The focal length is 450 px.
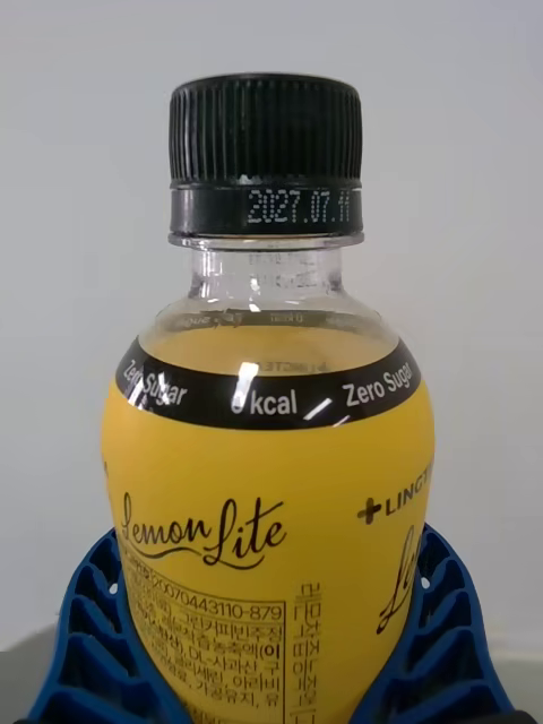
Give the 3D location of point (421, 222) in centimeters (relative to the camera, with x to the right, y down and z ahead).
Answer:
(7.6, -7.1, 22.2)

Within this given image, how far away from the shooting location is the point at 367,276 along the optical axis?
0.237 m

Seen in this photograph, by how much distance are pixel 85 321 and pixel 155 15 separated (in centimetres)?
18.7

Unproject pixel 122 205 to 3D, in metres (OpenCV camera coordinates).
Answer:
(-0.090, -0.097, 0.271)

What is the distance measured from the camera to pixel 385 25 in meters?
0.208

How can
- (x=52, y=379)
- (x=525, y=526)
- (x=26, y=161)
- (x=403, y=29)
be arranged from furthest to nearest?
(x=52, y=379)
(x=26, y=161)
(x=525, y=526)
(x=403, y=29)

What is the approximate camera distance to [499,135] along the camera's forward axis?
209 mm

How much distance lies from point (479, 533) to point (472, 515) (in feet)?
0.038

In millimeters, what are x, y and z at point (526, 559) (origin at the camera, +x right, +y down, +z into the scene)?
(140, 108, 240)

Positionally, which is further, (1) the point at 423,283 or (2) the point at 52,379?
(2) the point at 52,379

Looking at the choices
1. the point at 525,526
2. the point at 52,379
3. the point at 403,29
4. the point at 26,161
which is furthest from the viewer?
the point at 52,379

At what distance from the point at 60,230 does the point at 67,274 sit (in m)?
0.029

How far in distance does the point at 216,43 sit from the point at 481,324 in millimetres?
198

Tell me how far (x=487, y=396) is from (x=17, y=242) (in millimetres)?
314

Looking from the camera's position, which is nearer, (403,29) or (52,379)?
(403,29)

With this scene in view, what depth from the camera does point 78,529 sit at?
1.221 ft

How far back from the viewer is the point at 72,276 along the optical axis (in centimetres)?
30.1

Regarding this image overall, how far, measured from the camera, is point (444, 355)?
0.758ft

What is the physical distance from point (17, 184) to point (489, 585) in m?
0.381

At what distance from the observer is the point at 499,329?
224 millimetres

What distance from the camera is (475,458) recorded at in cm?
23.5

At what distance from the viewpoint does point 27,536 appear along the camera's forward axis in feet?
1.279

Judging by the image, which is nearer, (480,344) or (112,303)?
(480,344)
